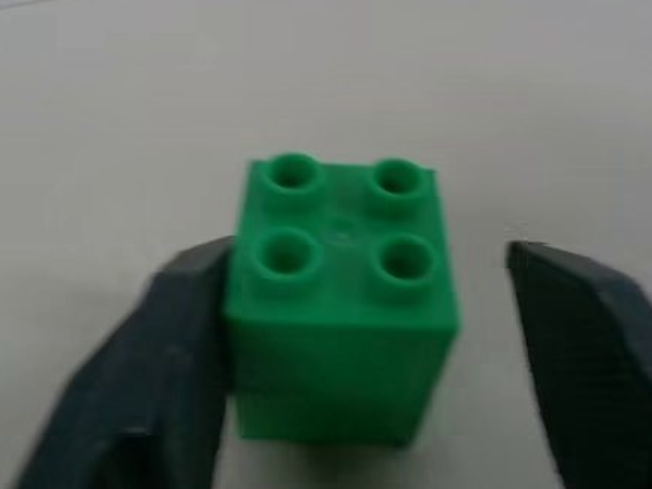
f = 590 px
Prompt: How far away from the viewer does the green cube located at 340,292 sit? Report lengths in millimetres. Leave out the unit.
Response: 79

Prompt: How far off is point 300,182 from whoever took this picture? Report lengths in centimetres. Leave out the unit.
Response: 9.5

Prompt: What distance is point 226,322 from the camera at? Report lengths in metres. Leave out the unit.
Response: 0.082

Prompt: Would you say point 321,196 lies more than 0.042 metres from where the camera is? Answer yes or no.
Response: Yes.

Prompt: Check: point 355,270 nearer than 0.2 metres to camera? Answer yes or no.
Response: Yes.

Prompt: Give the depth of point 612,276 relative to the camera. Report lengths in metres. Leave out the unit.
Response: 0.075

